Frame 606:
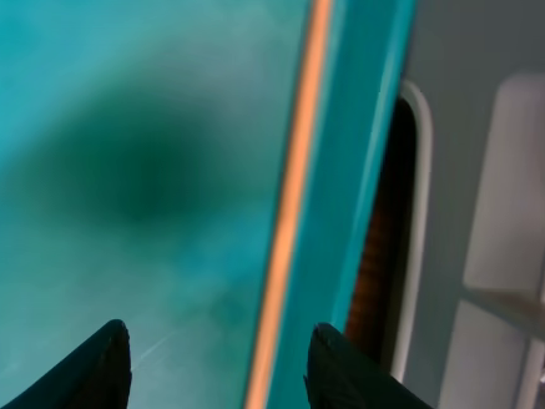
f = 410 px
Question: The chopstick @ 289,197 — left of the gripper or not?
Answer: no

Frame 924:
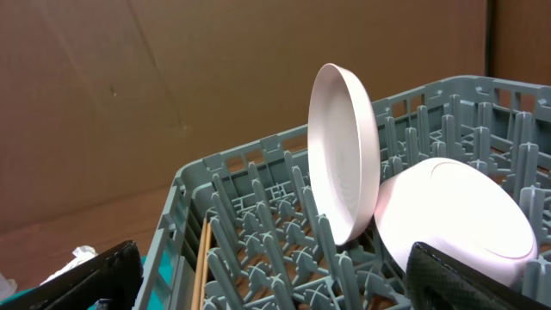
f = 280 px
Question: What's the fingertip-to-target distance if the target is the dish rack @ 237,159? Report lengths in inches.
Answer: roughly 14.1 inches

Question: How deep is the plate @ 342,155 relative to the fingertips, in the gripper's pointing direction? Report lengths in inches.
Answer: roughly 9.0 inches

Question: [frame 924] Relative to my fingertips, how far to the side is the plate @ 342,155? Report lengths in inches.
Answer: 3.2 inches to the right

